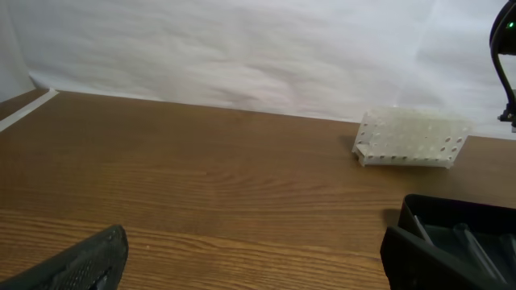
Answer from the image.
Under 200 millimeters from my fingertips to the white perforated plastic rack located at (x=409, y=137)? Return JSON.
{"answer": false}
